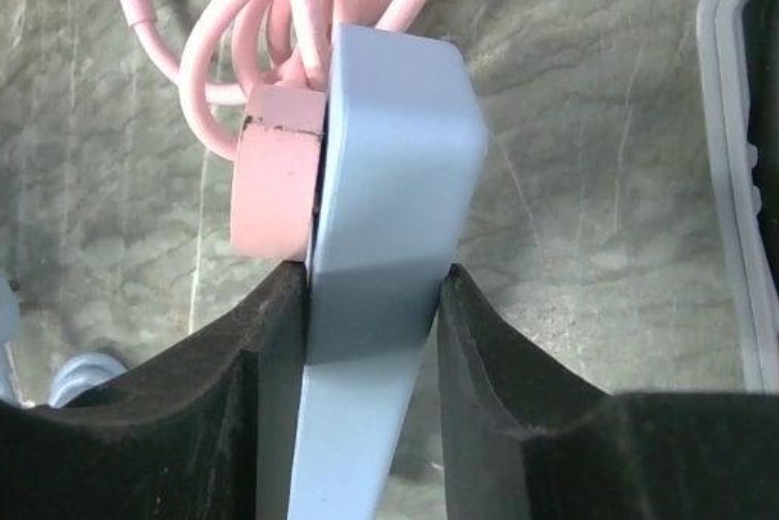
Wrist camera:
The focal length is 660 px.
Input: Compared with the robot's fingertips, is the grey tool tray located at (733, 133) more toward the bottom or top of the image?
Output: top
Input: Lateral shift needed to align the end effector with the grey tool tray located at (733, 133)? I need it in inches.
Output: right: 3.2
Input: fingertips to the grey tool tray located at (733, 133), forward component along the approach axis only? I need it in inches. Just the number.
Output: 1.0
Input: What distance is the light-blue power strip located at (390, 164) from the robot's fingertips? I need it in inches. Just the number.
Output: 1.6
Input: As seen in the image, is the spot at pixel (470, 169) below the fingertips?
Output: no
